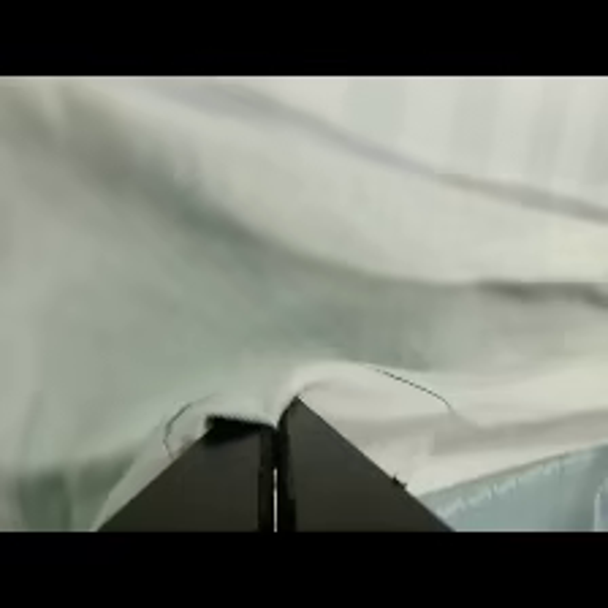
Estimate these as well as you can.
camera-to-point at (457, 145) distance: 0.347 meters
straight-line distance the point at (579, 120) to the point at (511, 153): 0.081 meters
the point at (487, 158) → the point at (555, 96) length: 0.073 meters
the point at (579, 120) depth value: 0.426 meters
